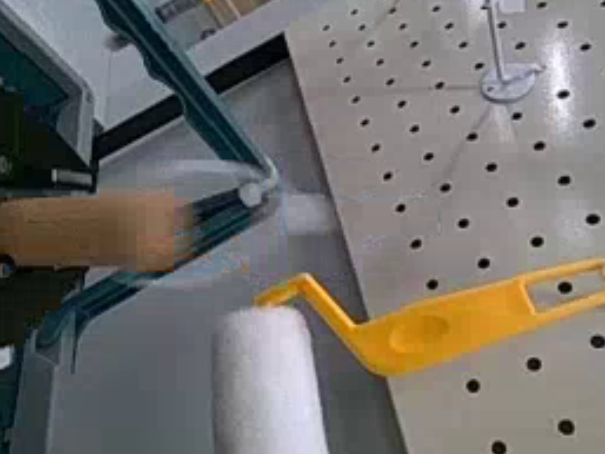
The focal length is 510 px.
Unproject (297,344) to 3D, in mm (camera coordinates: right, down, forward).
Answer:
(-2, 47, 204)

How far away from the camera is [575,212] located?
263 millimetres

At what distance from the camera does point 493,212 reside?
0.931 ft

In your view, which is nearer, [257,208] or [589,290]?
[257,208]

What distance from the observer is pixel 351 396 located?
29.9 cm

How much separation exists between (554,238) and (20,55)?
311 millimetres

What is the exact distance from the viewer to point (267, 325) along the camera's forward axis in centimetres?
20.3

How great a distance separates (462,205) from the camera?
295mm

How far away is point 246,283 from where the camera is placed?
38.3 cm

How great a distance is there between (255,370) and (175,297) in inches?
9.09

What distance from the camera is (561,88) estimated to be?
30.9 centimetres

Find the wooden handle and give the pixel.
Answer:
(57, 229)

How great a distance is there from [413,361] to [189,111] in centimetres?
11.5

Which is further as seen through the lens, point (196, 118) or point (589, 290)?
point (589, 290)

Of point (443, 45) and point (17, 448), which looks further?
point (443, 45)

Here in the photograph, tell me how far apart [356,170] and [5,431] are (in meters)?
0.245

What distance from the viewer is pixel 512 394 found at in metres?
0.230

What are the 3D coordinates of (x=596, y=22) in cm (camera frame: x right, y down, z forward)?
(19.0, -13.2, 32.5)
